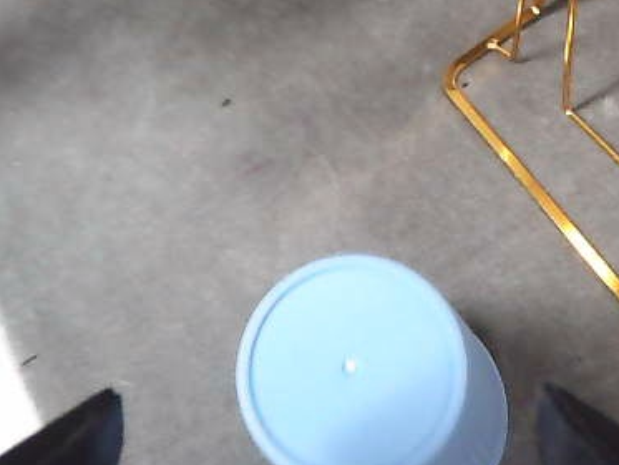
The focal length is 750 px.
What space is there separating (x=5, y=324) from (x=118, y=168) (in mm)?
94

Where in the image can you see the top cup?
(370,384)

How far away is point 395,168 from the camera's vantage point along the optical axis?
1.171 feet

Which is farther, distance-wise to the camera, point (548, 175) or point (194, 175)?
point (194, 175)

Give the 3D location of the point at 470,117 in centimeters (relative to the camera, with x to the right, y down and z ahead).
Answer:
(7.7, -5.5, 35.6)

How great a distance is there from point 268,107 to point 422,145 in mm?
82

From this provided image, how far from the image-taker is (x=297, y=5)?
40.0 centimetres

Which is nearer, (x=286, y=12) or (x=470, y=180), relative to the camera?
(x=470, y=180)

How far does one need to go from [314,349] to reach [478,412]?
5.1 cm

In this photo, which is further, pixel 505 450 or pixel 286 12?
pixel 286 12

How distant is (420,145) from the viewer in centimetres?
35.8

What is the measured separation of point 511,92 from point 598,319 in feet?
0.380

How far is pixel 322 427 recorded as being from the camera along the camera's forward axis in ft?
0.582

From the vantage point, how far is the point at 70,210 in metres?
0.386

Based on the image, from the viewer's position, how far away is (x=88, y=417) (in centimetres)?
11.0

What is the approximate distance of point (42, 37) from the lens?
1.403ft

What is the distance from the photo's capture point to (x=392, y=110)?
36.7cm

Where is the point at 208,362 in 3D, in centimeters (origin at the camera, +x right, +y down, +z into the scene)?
(-4.6, 6.0, 34.3)
